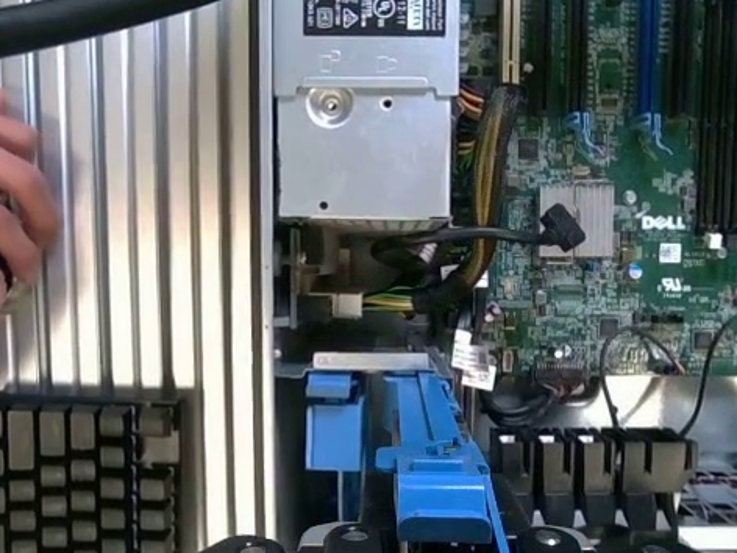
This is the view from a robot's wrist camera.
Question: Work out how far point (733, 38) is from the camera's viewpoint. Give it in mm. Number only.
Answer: 362

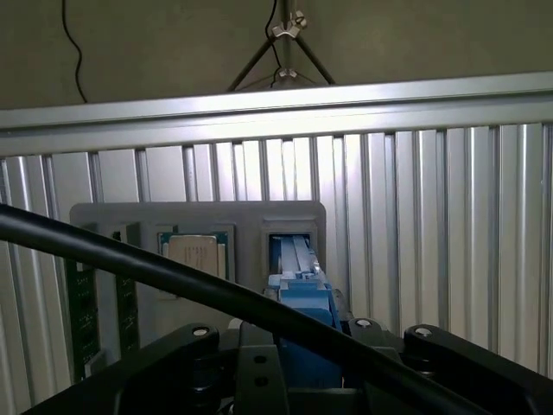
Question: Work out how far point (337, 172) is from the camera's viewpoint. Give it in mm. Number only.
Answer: 269

